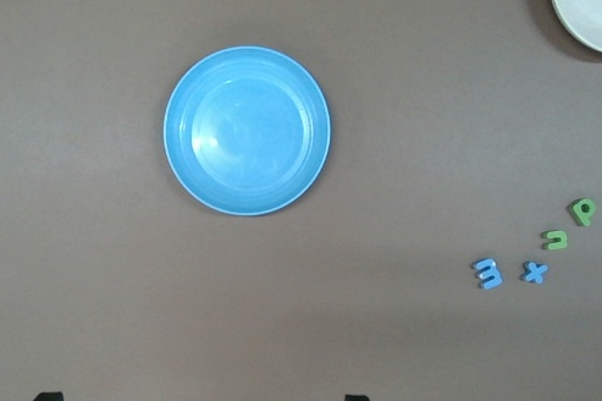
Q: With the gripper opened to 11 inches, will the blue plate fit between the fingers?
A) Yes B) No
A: A)
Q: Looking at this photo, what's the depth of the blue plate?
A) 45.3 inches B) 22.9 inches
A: B)
